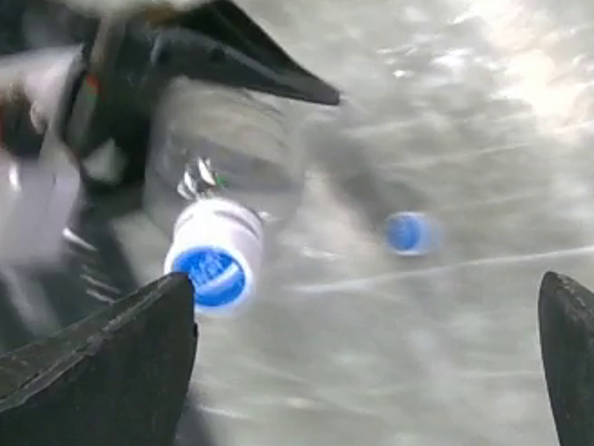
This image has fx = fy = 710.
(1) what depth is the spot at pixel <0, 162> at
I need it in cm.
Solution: 24.7cm.
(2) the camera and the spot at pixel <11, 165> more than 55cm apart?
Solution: No.
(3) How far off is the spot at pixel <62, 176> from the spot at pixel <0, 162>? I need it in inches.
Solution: 0.8in.
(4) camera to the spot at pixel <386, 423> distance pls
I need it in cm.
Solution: 48.9cm.
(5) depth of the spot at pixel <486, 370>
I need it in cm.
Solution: 46.4cm.
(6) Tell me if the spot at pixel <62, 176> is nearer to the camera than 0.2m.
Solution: No.
